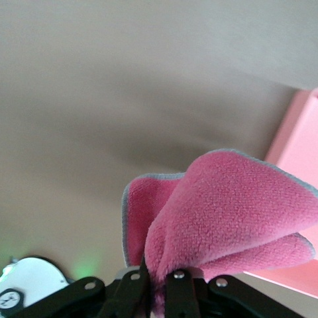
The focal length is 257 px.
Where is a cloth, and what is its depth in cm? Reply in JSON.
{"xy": [232, 206], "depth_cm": 13.8}
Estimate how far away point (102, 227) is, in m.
0.58
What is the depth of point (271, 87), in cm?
42.6
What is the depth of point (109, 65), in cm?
45.2
